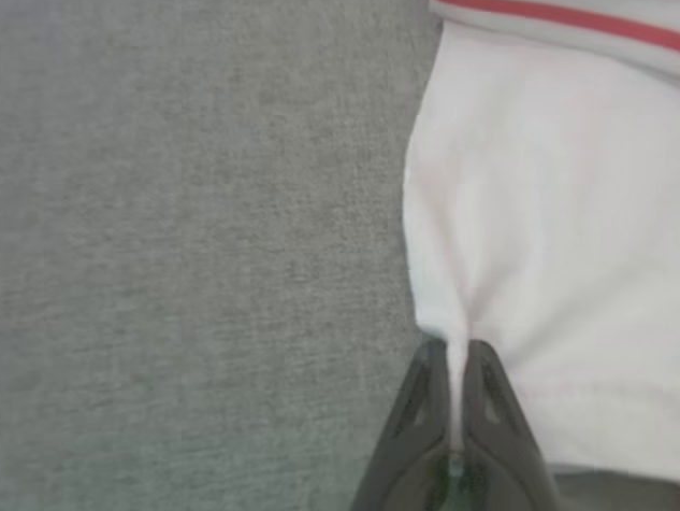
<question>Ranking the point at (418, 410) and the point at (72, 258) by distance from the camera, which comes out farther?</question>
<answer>point at (72, 258)</answer>
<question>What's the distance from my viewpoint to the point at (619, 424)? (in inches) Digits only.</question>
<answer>3.3</answer>
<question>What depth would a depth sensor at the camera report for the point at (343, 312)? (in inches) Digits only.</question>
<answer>4.1</answer>
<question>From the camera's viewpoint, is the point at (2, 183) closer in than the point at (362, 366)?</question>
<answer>No</answer>
